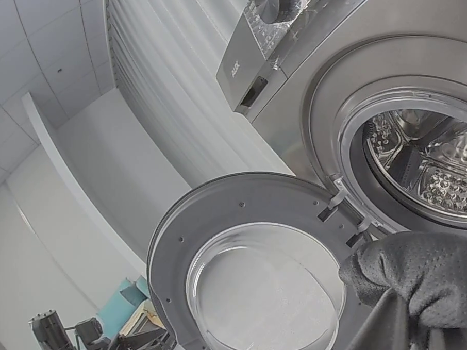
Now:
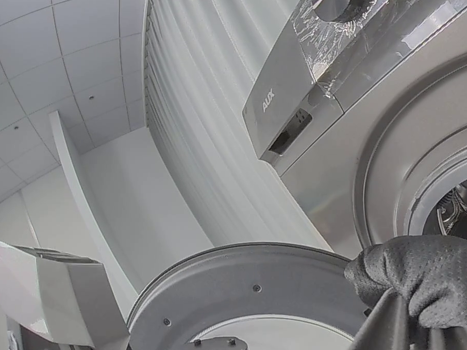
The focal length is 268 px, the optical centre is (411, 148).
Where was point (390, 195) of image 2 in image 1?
[326, 131]
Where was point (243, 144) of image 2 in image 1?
[215, 92]
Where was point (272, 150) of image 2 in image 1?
[243, 104]
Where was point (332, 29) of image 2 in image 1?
[271, 26]
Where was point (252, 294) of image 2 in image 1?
[239, 208]
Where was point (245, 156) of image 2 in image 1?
[217, 103]
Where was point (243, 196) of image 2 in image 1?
[220, 142]
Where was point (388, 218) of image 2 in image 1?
[328, 146]
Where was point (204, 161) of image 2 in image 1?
[179, 113]
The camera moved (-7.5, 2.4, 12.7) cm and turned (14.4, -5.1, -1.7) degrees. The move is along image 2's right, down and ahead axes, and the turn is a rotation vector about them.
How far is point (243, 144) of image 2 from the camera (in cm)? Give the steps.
Same point in image 1: (215, 92)
Lens distortion: too large to triangulate
Depth ~ 143.9 cm
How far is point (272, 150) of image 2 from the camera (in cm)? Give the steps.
Same point in image 1: (243, 104)
Lens distortion: too large to triangulate
Depth ~ 35.5 cm
